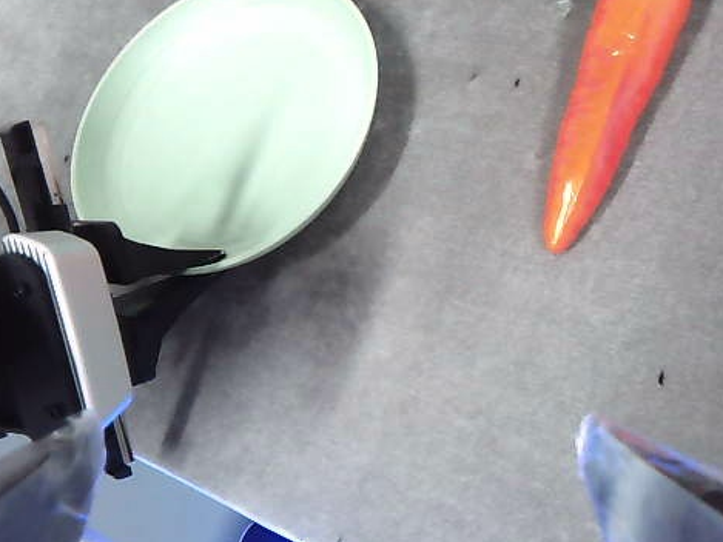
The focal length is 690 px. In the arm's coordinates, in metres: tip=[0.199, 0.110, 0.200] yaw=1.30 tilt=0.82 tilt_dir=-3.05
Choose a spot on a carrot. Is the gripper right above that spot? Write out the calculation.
Carrot: at (645, 2)
Going straight down, the gripper lands at: (498, 517)
Offset right in the image ≈ 0.085 m
Offset up in the image ≈ 0.210 m
Image right, in the arm's axes = (cos(yaw), sin(yaw)) = (cos(1.30), sin(1.30)) = (0.267, 0.964)
Image up, in the arm's axes = (-sin(yaw), cos(yaw)) = (-0.964, 0.267)
Move = offset right × image right + offset up × image up = 0.085 × (0.267, 0.964) + 0.210 × (-0.964, 0.267) = (-0.180, 0.138) m
Goal = tip + move = (0.199, 0.110) + (-0.180, 0.138) = (0.019, 0.248) m
Length of the move = √((-0.180)² + 0.138²) = 0.227 m
Lined up (within 0.02 m)? 0.227 ≥ 0.02, so no
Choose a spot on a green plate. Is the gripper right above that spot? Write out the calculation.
Green plate: at (222, 130)
Going straight down, the gripper lands at: (498, 517)
Offset right in the image ≈ -0.150 m
Offset up in the image ≈ 0.228 m
Image right, in the arm's axes = (cos(yaw), sin(yaw)) = (cos(1.30), sin(1.30)) = (0.267, 0.964)
Image up, in the arm's axes = (-sin(yaw), cos(yaw)) = (-0.964, 0.267)
Move = offset right × image right + offset up × image up = -0.150 × (0.267, 0.964) + 0.228 × (-0.964, 0.267) = (-0.260, -0.084) m
Goal = tip + move = (0.199, 0.110) + (-0.260, -0.084) = (-0.061, 0.026) m
Length of the move = √((-0.260)² + (-0.084)²) = 0.273 m
Lined up (within 0.02 m)? 0.273 ≥ 0.02, so no
